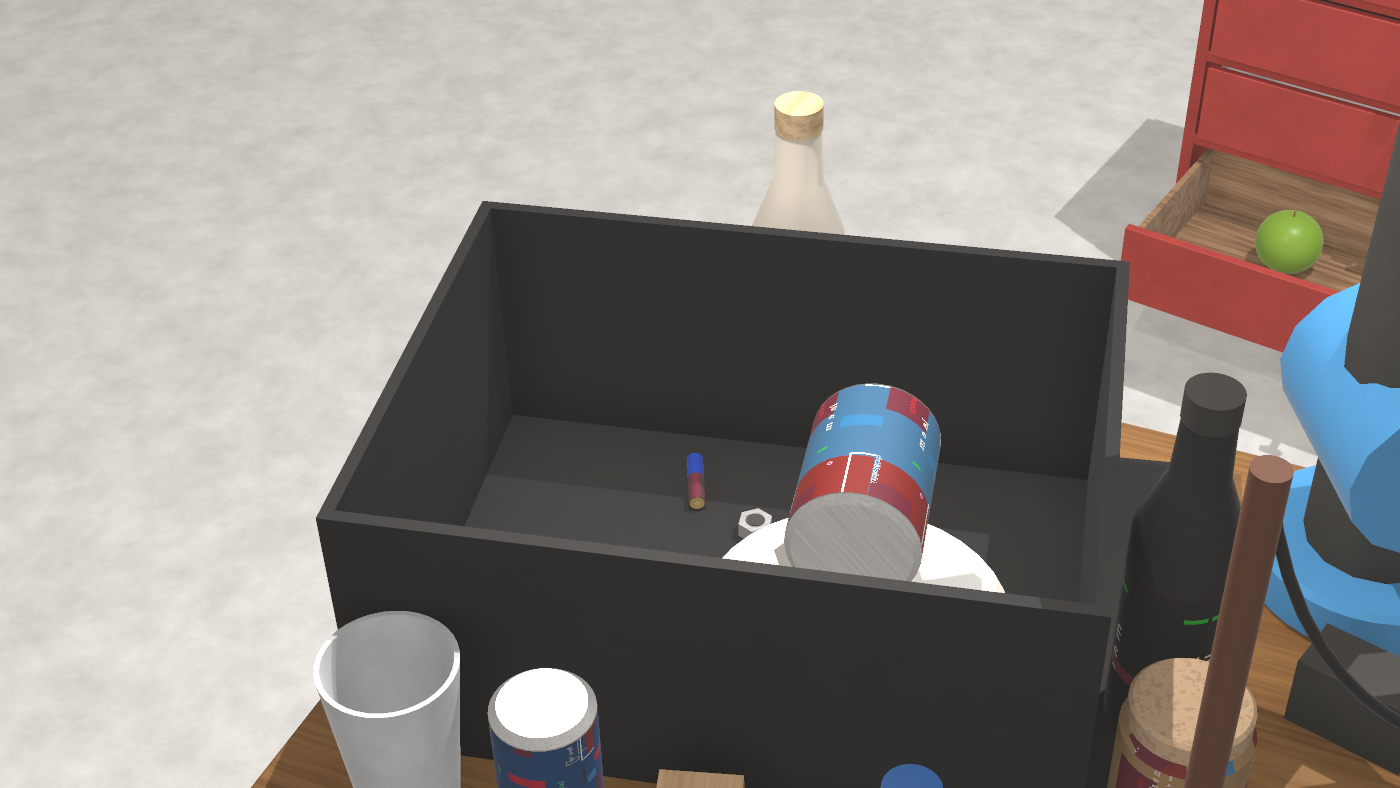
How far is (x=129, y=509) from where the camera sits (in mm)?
2389

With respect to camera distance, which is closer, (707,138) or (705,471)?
(705,471)

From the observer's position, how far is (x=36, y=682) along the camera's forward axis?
216.5 centimetres

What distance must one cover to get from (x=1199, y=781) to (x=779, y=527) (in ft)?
1.24

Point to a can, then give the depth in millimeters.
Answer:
[865,485], 1018 millimeters

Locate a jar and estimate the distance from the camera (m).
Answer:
(1171, 727), 0.960 m

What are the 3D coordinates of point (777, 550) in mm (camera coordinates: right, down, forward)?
(45, 92, 1136)

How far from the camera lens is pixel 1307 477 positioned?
3.935 ft

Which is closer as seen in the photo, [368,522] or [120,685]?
[368,522]

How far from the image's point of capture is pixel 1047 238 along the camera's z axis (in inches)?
110.39

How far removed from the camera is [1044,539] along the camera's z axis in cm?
120.7

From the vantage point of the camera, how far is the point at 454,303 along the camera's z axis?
1157 millimetres

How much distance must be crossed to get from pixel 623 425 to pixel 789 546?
289 mm

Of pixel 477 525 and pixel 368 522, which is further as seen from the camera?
pixel 477 525

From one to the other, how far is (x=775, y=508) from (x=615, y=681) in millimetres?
247

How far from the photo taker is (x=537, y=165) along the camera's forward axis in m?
2.99

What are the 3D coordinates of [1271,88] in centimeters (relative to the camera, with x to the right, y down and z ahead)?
(71.3, -38.1, 241.6)

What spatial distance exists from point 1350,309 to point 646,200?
187.6 centimetres

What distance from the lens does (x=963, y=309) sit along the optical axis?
1186 mm
